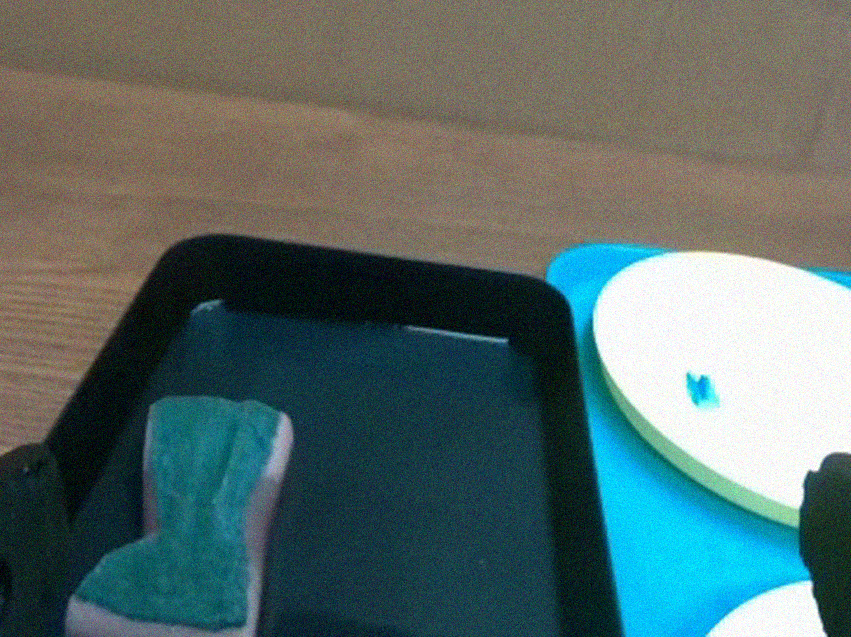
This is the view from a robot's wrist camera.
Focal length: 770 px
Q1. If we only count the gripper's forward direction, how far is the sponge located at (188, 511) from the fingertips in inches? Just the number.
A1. 4.3

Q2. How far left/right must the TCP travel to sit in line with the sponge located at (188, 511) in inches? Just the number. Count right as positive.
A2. -3.2

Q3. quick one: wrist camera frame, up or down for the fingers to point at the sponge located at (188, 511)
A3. down

